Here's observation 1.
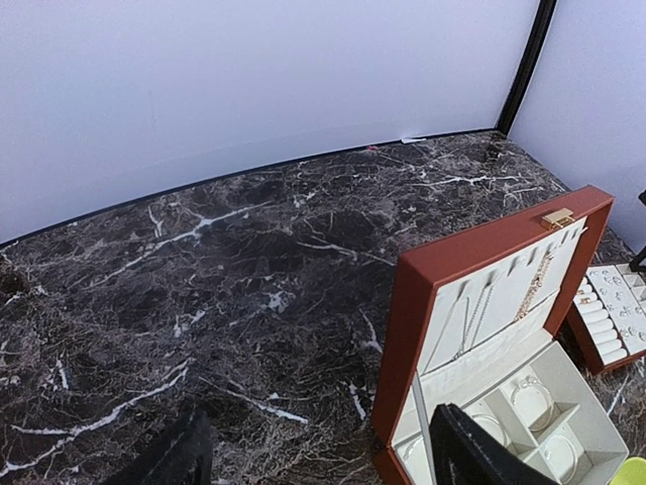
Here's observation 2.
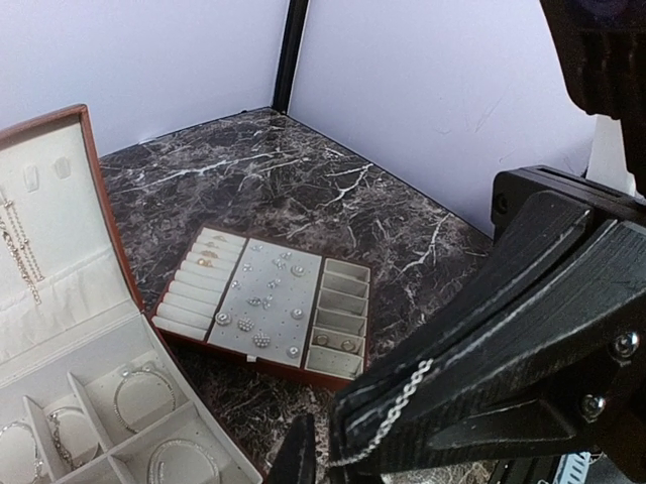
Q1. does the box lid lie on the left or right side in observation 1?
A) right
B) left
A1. A

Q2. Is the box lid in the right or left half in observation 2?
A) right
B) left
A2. B

